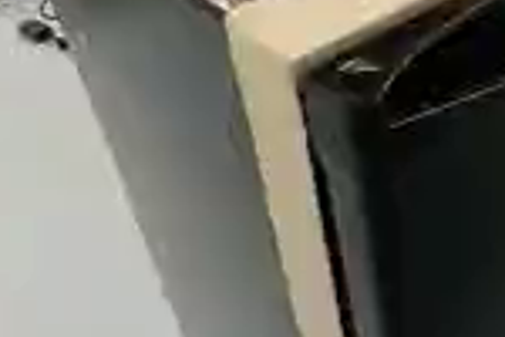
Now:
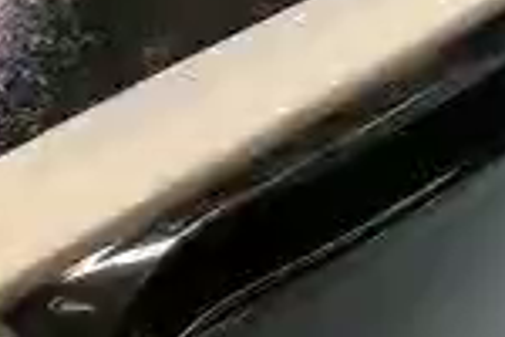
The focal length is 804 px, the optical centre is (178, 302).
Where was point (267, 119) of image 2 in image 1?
out of view
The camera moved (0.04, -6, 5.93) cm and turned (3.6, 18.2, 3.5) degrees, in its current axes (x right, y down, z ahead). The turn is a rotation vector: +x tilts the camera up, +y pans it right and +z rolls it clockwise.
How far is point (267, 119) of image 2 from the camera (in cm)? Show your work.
Same point in image 1: out of view, so can't triangulate
Estimated depth ≈ 24.7 cm
